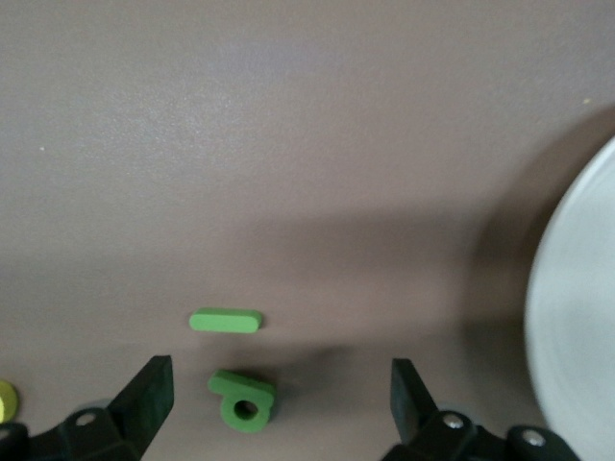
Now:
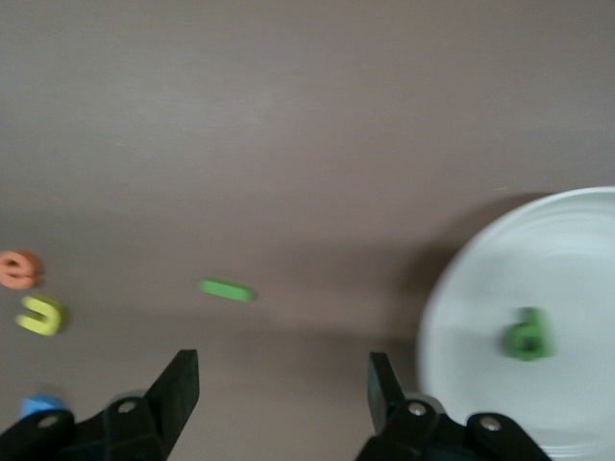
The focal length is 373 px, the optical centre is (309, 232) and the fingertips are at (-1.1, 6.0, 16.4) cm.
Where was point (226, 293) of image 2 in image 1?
[229, 326]
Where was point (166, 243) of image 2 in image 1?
[132, 273]
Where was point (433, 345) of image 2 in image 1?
[542, 338]
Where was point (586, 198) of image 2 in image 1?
out of view
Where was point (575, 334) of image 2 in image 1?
out of view
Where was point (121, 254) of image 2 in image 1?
[73, 300]
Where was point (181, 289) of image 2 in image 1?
[165, 332]
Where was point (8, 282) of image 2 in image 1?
out of view
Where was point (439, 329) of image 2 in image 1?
[548, 314]
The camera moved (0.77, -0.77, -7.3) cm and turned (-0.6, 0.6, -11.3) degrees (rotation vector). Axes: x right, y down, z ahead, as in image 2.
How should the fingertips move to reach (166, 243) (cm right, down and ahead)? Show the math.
In image 1: (132, 273)
Lens distortion: small
With the camera's turn undone = (132, 273) rotated by (0.6, -0.6, 11.3) degrees = (123, 233)
Disparity in x = 123 − 166 = -43 px
Pixels from centre = 123 − 309 = -186 px
Depth = (focal length × move right − pixels from centre × move ahead) ÷ disparity = (373 × 0.77 − (-186) × (-7.3)) ÷ (-43) = (287.21 − 1357.8) ÷ (-43) = -1070.59 ÷ (-43) = 24.9 cm
Right of the camera = (x − centre x) × depth ÷ focal length = (166 − 309) × 24.9 ÷ 373 = -9.5 cm
Down from the camera = (y − centre y) × depth ÷ focal length = (243 − 232) × 24.9 ÷ 373 = 0.7 cm
Offset = (right, down, depth) − fingertips = (-9.5, 0.7, 24.9) − (-1.1, 6.0, 16.4) = (-8.4, -5.3, 8.5) cm
Is that point where the fingertips would close? no
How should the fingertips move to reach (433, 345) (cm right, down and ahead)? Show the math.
In image 1: (542, 338)
Lens distortion: small
With the camera's turn undone = (542, 338) rotated by (0.6, -0.6, 11.3) degrees = (511, 376)
Disparity in x = 511 − 433 = 78 px
Pixels from centre = 511 − 309 = 202 px
Depth = (focal length × move right − pixels from centre × move ahead) ÷ disparity = (373 × 0.77 − 202 × (-7.3)) ÷ 78 = (287.21 − (-1474.6)) ÷ 78 = 1761.81 ÷ 78 = 22.6 cm
Right of the camera = (x − centre x) × depth ÷ focal length = (433 − 309) × 22.6 ÷ 373 = 7.5 cm
Down from the camera = (y − centre y) × depth ÷ focal length = (345 − 232) × 22.6 ÷ 373 = 6.8 cm
Offset = (right, down, depth) − fingertips = (7.5, 6.8, 22.6) − (-1.1, 6.0, 16.4) = (8.6, 0.8, 6.2) cm
Is that point where the fingertips would close? no
